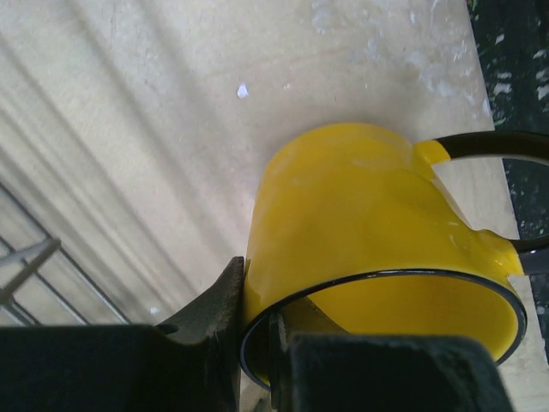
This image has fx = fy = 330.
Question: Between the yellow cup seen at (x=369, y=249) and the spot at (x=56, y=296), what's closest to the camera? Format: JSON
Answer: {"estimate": "yellow cup seen at (x=369, y=249)"}

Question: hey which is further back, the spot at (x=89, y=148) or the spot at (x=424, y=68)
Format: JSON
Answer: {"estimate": "spot at (x=89, y=148)"}

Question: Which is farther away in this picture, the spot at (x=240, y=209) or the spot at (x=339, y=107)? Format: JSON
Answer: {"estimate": "spot at (x=240, y=209)"}

